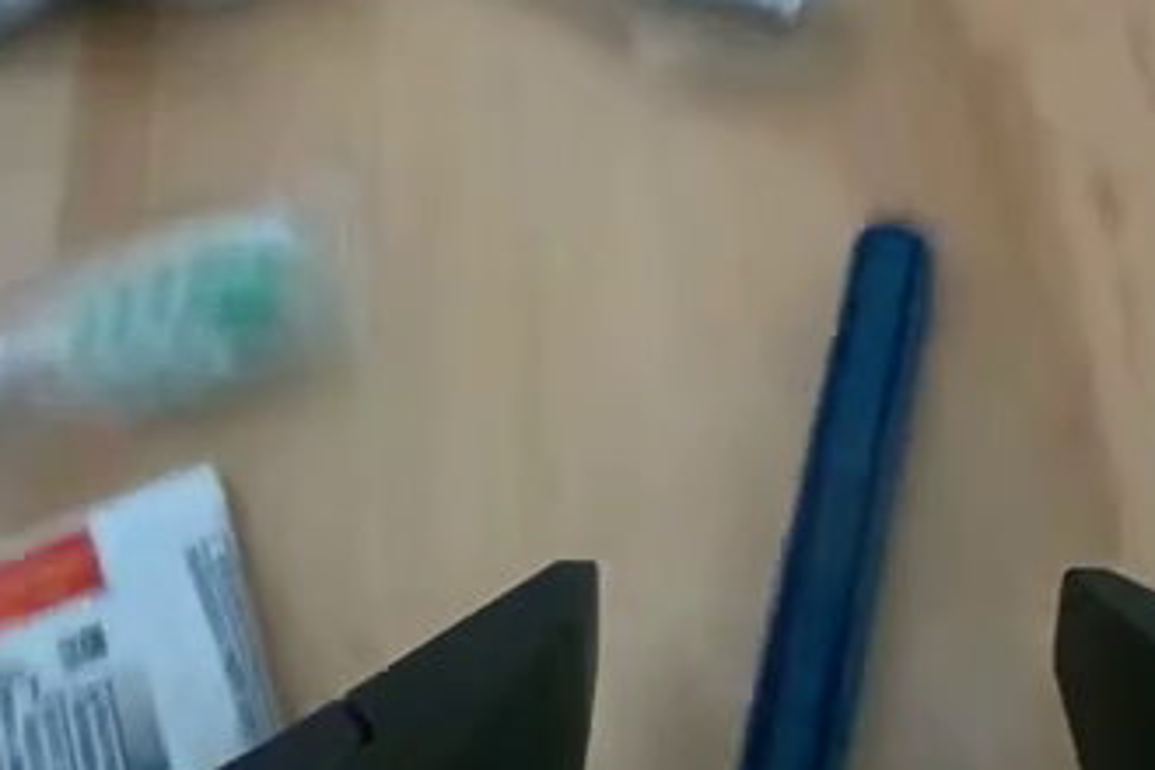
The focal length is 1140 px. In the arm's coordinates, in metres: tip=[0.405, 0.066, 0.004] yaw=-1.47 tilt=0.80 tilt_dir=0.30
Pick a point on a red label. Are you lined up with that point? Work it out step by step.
Red label: at (8, 593)
Spot straight below the gripper: (866, 631)
Gap right in the picture ≈ -0.101 m
Gap up in the picture ≈ 0.007 m
Picture right, in the arm's axes = (cos(yaw), sin(yaw)) = (cos(-1.47), sin(-1.47)) = (0.101, -0.995)
Picture up, in the arm's axes = (-sin(yaw), cos(yaw)) = (0.995, 0.101)
Move = gap right × picture right + gap up × picture up = -0.101 × (0.101, -0.995) + 0.007 × (0.995, 0.101) = (-0.003, 0.101) m
Goal = tip + move = (0.405, 0.066) + (-0.003, 0.101) = (0.402, 0.167) m
Distance to move = √((-0.003)² + 0.101²) = 0.101 m
Lined up (within 0.02 m)? 0.101 ≥ 0.02, so no
